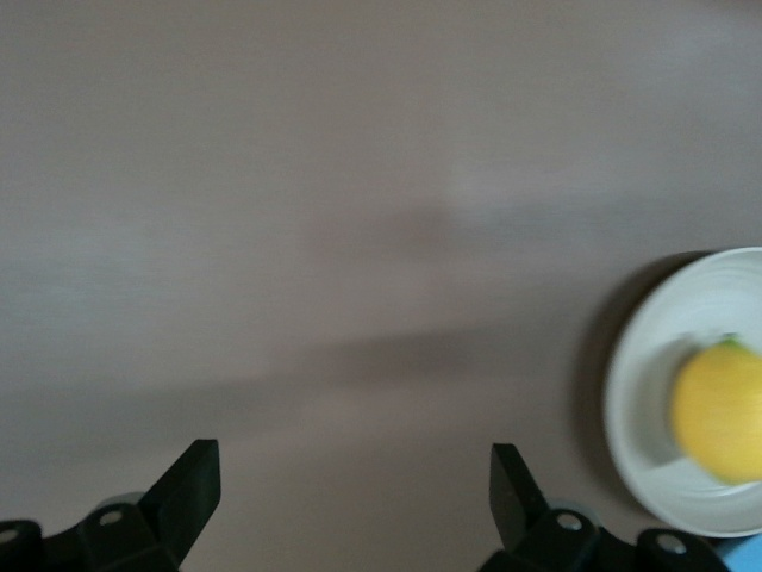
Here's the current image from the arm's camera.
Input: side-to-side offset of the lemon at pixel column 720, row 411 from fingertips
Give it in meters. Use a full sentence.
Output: Taken left-right from the claw, the lemon at pixel column 720, row 411 is located 0.210 m to the right.
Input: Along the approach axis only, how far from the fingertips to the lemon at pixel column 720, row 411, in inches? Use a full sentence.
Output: Moving straight along its axis, the tool tip reaches the level of the lemon at pixel column 720, row 411 after 4.2 in.
